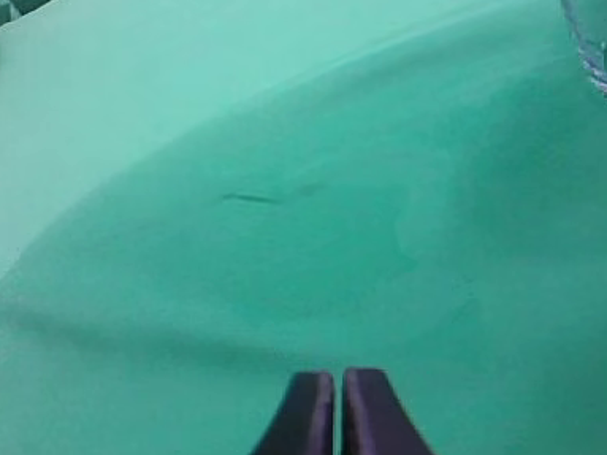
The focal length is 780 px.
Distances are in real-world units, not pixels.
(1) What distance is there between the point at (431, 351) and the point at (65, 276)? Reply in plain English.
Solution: approx 19.9cm
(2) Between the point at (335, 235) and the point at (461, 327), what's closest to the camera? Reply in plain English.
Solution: The point at (461, 327) sits closer.
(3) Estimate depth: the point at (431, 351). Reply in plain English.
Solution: Maybe 26.9cm.
